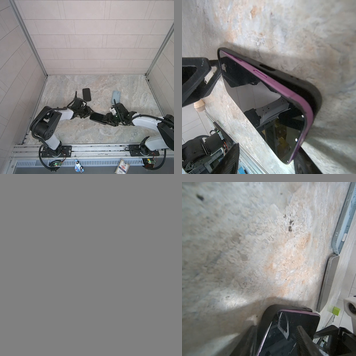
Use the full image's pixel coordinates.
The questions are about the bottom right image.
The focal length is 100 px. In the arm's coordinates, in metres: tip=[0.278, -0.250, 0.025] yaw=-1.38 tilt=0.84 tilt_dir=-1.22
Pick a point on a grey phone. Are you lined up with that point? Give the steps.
Grey phone: at (328, 281)
Going straight down, the gripper lands at: (271, 327)
Gap right in the image ~ 0.216 m
Gap up in the image ~ -0.022 m (as if seen from straight overhead; perspective puts the point's pixel above the landing spot)
Image right, in the arm's axes = (cos(yaw), sin(yaw)) = (cos(-1.38), sin(-1.38)) = (0.190, -0.982)
Image up, in the arm's axes = (-sin(yaw), cos(yaw)) = (0.982, 0.190)
Move = gap right * image right + gap up * image up = 0.216 * (0.190, -0.982) + (-0.022) * (0.982, 0.190) = (0.019, -0.216) m
Target = tip + move = (0.278, -0.250) + (0.019, -0.216) = (0.297, -0.466) m
Length of the move = sqrt(0.019**2 + (-0.216)**2) = 0.217 m
Lined up (within 0.02 m)? 0.217 >= 0.02, so no
